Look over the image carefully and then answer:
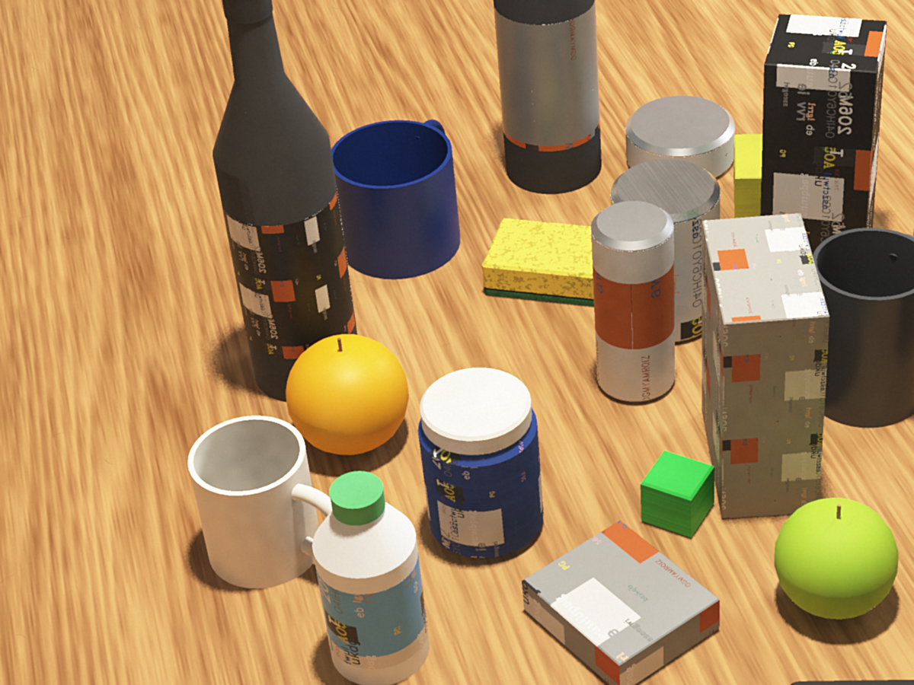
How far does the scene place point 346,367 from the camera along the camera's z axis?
4.045ft

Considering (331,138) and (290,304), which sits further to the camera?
(331,138)

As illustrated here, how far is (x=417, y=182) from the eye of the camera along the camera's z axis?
54.16 inches

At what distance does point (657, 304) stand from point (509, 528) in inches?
7.22

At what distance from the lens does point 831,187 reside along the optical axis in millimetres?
1320

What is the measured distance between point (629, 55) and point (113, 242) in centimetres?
47.5

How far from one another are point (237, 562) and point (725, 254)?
0.351 meters

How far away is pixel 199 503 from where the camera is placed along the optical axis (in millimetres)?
1165

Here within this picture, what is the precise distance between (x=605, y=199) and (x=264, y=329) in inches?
12.94

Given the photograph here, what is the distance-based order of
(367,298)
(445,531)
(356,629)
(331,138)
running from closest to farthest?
(356,629)
(445,531)
(367,298)
(331,138)

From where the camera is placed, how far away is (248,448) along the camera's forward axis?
1205 mm

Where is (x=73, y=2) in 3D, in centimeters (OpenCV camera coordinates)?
(-36.1, -32.0, 180.3)

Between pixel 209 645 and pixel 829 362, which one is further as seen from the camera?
pixel 829 362

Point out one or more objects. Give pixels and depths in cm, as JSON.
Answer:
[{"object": "box", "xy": [822, 122], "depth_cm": 128.9}, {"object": "sponge", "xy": [540, 262], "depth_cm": 137.8}]

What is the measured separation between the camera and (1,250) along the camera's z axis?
4.901 ft

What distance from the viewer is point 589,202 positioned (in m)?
1.482

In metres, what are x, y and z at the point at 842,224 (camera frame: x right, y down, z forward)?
(0.268, -0.082, 1.337)

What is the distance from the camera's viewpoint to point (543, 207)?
148.2cm
